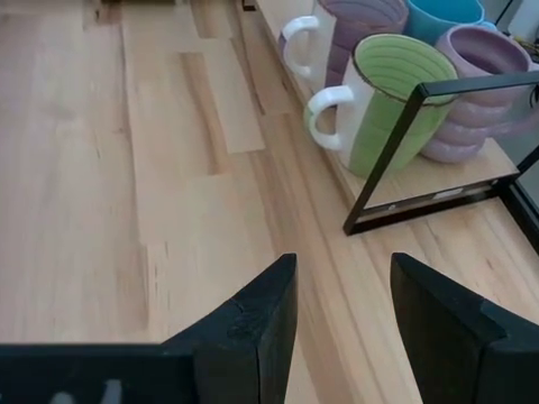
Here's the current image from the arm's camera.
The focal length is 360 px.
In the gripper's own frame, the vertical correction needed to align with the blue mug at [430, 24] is 9.5 cm up.
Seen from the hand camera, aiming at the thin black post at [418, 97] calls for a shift up.
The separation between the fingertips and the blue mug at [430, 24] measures 31.6 cm.
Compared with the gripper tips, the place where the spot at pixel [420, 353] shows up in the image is lower.
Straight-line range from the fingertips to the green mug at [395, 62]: 23.9 cm.
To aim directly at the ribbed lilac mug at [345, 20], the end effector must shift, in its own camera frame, up.
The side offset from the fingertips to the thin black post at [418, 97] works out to 5.1 cm to the right.
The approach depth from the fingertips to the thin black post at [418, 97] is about 12.7 cm.
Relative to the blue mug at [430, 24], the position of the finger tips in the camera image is lower.
